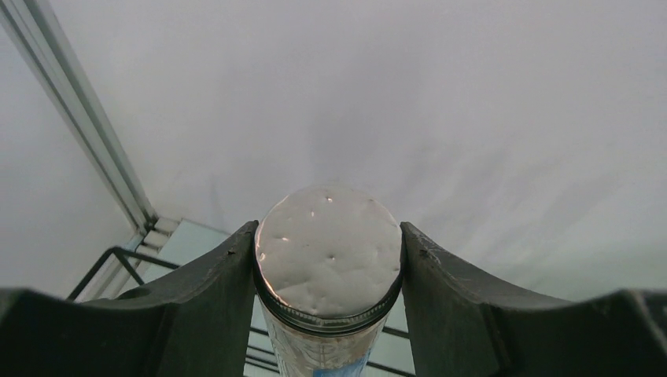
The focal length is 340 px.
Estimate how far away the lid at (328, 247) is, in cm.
13.1
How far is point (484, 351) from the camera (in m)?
0.065
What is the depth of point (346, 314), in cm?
11.2
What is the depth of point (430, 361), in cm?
10.4
